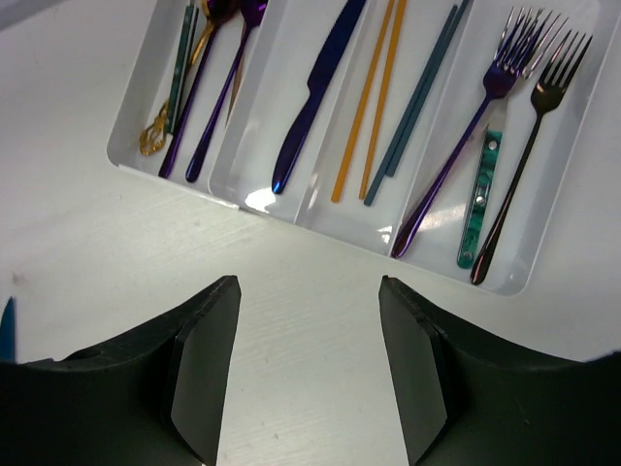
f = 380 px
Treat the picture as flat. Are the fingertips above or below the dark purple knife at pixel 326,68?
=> Below
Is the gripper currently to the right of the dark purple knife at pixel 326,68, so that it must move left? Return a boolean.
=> False
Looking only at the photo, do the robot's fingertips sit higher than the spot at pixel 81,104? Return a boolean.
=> False
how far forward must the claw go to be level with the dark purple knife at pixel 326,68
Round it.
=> 25 centimeters
